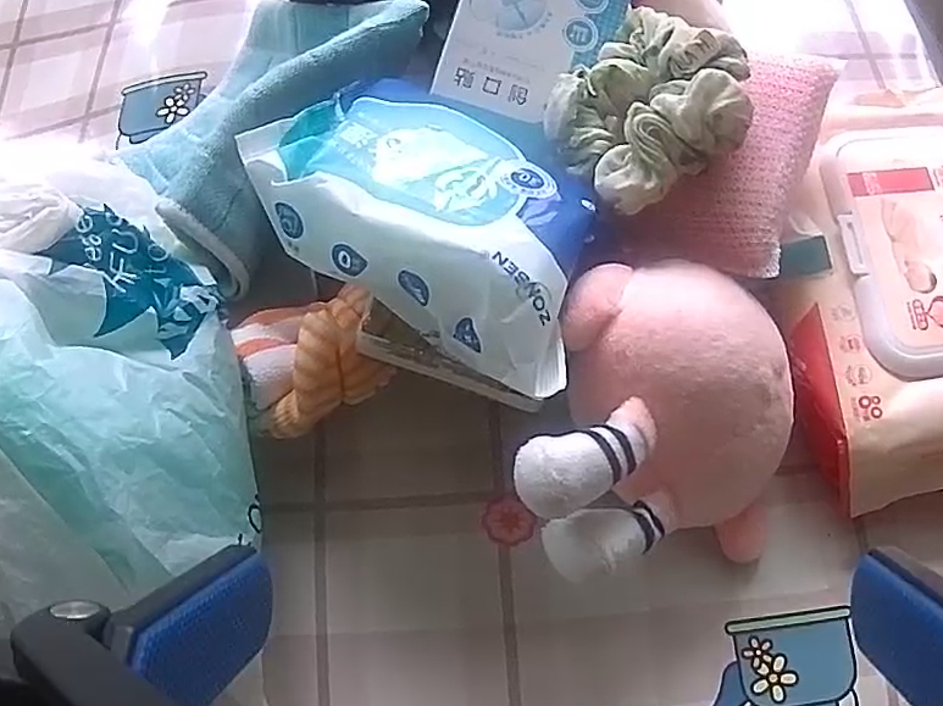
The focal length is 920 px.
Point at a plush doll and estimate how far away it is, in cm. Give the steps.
Position in the image: (677, 362)
Edge pixels: (625, 562), (695, 263)
Apparent size = sqrt((695 - 625)**2 + (562 - 263)**2) = 307 px
True size ~ 11.1 cm
Distance = focal length * true size / apparent size = 920 * 11.1 / 307 = 33.3 cm
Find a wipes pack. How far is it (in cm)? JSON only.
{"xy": [386, 185], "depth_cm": 30.6}
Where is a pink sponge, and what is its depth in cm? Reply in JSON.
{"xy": [717, 218], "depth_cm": 33.9}
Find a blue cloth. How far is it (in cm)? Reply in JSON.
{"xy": [277, 81], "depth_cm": 35.4}
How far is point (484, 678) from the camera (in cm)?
34.7
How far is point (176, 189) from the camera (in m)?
0.339
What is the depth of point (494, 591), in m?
0.364
